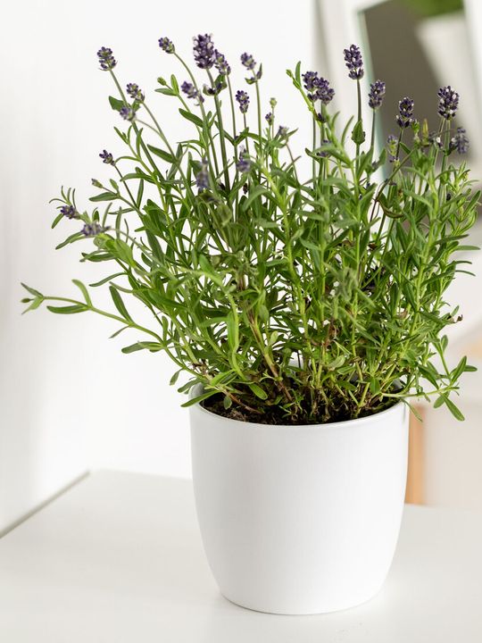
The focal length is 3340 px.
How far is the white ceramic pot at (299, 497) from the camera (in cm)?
240.2
